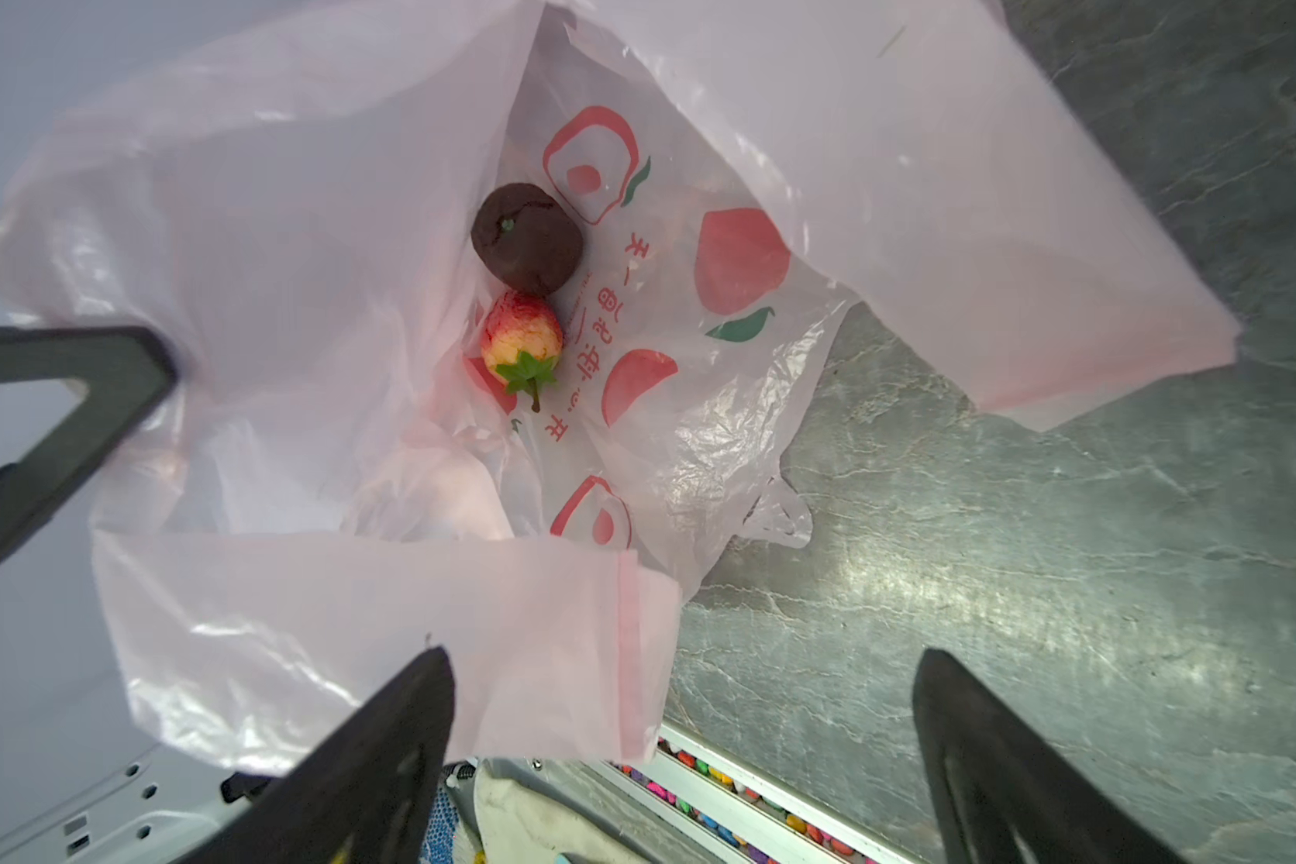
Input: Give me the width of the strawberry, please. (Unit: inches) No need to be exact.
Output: 2 in
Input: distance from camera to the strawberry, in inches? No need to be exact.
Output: 12 in
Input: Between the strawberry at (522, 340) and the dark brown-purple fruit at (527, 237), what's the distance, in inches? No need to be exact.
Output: 2 in
